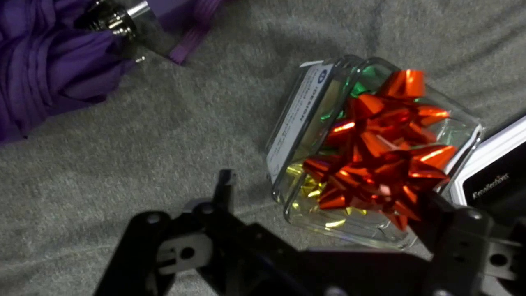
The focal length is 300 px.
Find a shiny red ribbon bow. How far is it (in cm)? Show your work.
Position in the image: (380, 171)
Opposite edges: (341, 119), (436, 186)
Apparent size = √((436 − 341)² + (186 − 119)²) = 116 px
True size ≈ 5.3 cm
Depth = focal length × true size / apparent size = 300 × 5.3 / 116 = 13.7 cm
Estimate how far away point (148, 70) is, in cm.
22.3
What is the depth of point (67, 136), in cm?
22.5
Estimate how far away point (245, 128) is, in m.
0.26
